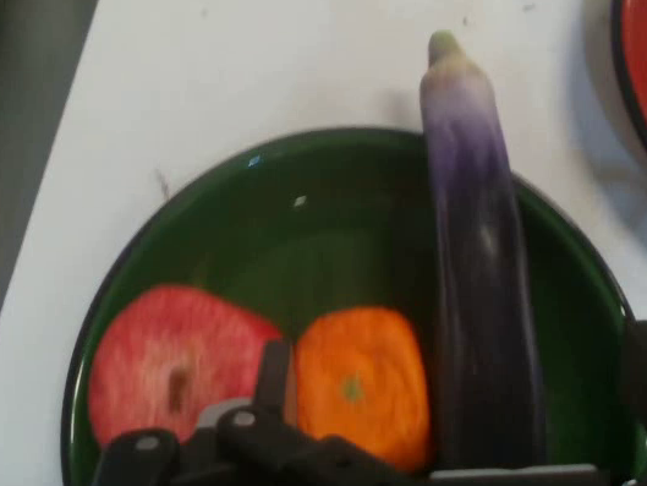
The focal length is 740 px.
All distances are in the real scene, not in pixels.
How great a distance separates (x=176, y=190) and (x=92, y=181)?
4.3cm

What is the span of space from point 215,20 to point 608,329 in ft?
0.77

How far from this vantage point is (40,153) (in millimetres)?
367

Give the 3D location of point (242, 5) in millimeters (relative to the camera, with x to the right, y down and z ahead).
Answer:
(-41, -120, 372)

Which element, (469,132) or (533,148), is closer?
(469,132)

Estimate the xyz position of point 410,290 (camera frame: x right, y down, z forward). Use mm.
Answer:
(37, 20, 316)

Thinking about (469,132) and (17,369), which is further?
(17,369)

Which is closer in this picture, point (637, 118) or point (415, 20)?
point (637, 118)

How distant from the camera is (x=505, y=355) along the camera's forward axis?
0.810 ft

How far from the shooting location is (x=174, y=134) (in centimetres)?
35.7

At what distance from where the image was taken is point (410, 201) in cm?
32.6

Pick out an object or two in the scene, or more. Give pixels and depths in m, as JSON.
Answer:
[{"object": "green plate", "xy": [329, 205], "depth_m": 0.331}, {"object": "red apple-like fruit", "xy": [170, 364], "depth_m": 0.264}, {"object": "purple eggplant", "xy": [483, 289], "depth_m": 0.253}]

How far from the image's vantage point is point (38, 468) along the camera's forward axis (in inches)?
12.63

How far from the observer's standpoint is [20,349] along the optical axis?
336 millimetres

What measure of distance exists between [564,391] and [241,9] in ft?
0.77

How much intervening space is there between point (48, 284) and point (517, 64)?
0.787ft

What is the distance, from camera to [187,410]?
25.8cm

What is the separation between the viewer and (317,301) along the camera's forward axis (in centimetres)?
32.1
